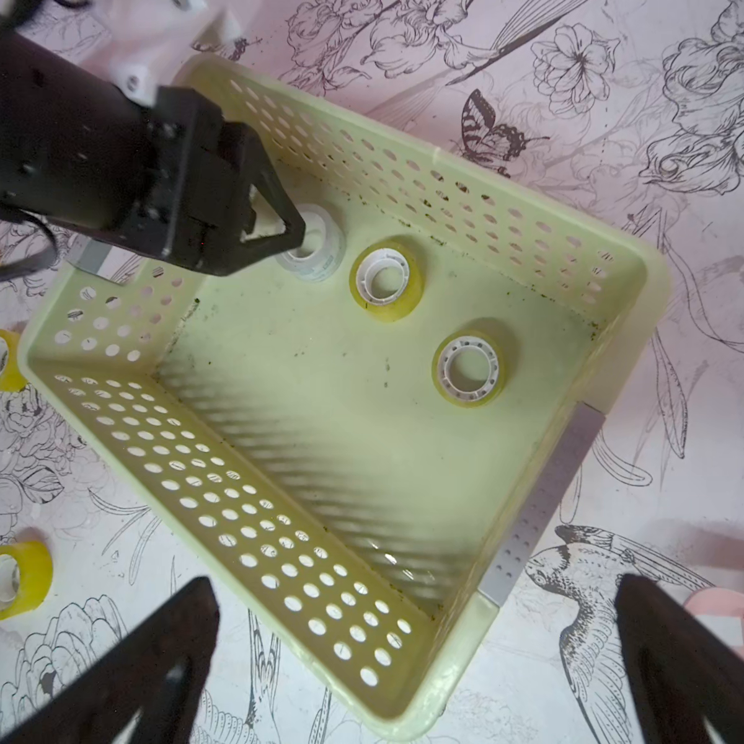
The straight-line distance between the gripper tips and the yellow roll located at column 17, row 566 is 40.0 cm.
The straight-line distance between the gripper tips and the pale yellow-green storage box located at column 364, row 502 is 17.3 cm.
